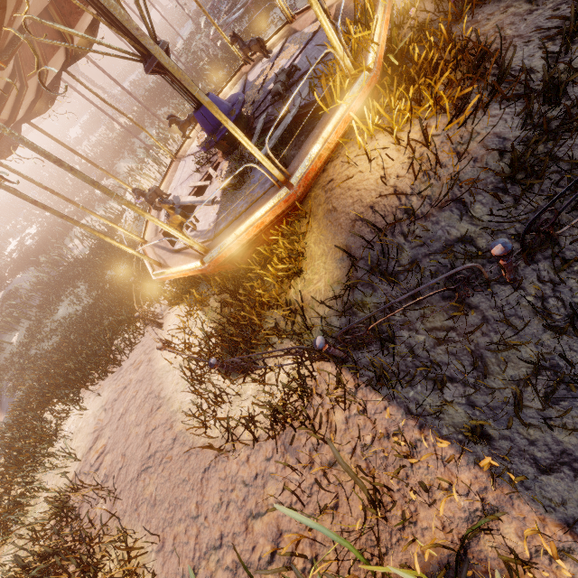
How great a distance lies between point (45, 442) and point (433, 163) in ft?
32.2

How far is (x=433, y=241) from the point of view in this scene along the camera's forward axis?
3.31 metres

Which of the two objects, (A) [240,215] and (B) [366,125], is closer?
(B) [366,125]

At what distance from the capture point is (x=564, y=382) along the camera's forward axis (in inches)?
99.8

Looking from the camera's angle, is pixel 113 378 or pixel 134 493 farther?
pixel 113 378

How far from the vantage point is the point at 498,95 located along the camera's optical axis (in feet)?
11.4

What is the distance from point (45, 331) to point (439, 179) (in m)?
15.6

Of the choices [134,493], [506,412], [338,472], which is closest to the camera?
[506,412]

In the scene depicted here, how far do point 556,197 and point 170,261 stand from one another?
620 centimetres

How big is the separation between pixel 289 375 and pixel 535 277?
3070mm

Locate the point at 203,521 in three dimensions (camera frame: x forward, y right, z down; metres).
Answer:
(3.66, -1.08, 2.95)

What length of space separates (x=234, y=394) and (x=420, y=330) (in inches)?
120

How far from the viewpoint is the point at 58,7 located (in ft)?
19.5

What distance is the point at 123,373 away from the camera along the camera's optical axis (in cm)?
722

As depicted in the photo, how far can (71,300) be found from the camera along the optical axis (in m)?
13.3

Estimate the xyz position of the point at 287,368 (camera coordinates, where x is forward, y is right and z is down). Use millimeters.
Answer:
(4418, -21, 1208)

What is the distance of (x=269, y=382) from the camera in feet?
14.8

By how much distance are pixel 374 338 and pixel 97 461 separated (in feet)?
18.9

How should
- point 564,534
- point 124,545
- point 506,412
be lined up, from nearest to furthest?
point 564,534 → point 506,412 → point 124,545

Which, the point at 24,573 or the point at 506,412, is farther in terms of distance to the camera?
the point at 24,573

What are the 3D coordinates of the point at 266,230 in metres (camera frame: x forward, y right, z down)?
(5.32, -0.41, -1.07)

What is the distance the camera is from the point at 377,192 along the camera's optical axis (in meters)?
3.84

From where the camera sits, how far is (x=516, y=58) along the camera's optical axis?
387cm
